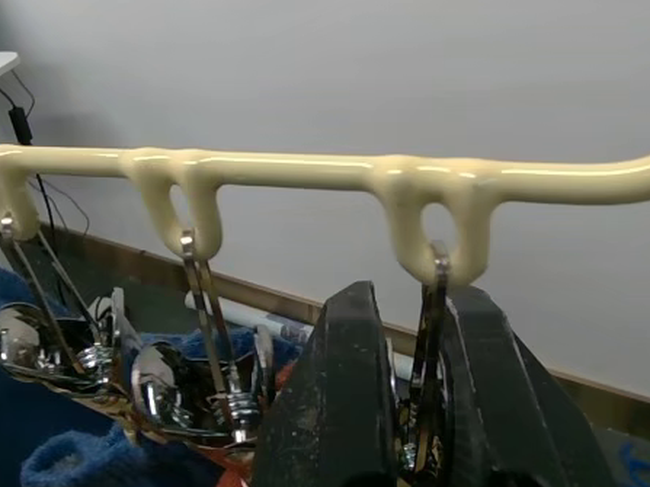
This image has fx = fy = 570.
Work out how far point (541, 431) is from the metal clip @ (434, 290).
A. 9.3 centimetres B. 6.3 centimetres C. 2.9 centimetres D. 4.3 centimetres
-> C. 2.9 centimetres
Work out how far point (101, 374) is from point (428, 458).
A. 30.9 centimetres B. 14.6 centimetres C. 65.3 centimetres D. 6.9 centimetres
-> D. 6.9 centimetres
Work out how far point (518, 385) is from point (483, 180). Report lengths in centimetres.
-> 2.8 centimetres.
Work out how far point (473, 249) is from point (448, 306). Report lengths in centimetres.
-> 0.9 centimetres.
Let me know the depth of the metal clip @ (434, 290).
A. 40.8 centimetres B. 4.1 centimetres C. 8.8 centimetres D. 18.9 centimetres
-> C. 8.8 centimetres
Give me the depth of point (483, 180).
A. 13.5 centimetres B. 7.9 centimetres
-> B. 7.9 centimetres
